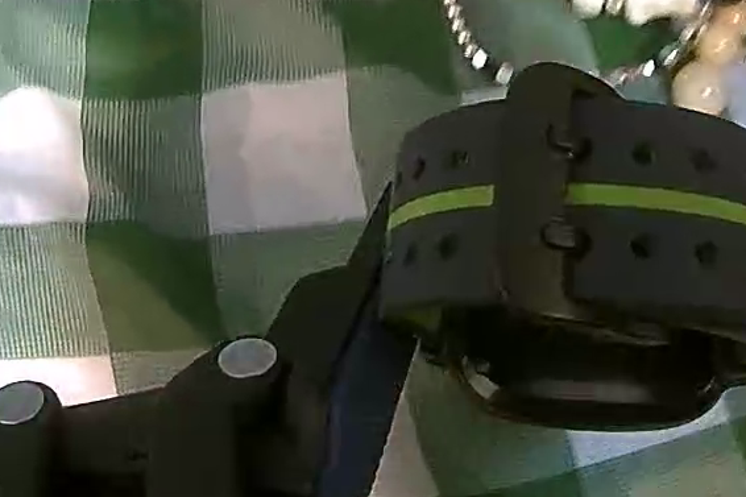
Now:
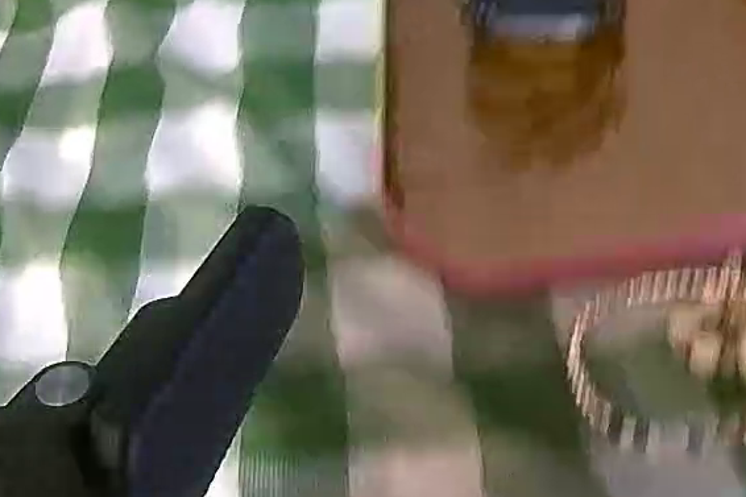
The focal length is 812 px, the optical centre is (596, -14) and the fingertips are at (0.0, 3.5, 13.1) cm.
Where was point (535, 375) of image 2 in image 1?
[409, 3]
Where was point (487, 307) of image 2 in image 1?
out of view
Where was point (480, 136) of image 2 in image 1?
out of view
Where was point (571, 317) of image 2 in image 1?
out of view
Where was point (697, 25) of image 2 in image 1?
out of view
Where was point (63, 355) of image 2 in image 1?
out of view
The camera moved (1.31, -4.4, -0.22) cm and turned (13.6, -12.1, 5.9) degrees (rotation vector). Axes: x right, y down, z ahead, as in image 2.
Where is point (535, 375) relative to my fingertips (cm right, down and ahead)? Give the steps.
In image 1: (409, 3)
Lens distortion: too large to triangulate
Depth by eye ≈ 17.9 cm
Right of the camera ≈ -1.5 cm
Down from the camera ≈ 9.4 cm
From the fingertips = (right, down, depth) − fingertips = (-1.5, 9.4, 17.9) − (0.0, 3.5, 13.1) = (-1.5, 5.9, 4.8) cm
Between the fingers? no
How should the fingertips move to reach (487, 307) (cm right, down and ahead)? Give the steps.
In image 1: out of view, so can't triangulate
Depth by eye ≈ 19.2 cm
Right of the camera ≈ -2.8 cm
Down from the camera ≈ 8.1 cm
From the fingertips = (right, down, depth) − fingertips = (-2.8, 8.1, 19.2) − (0.0, 3.5, 13.1) = (-2.8, 4.6, 6.1) cm
Between the fingers? no
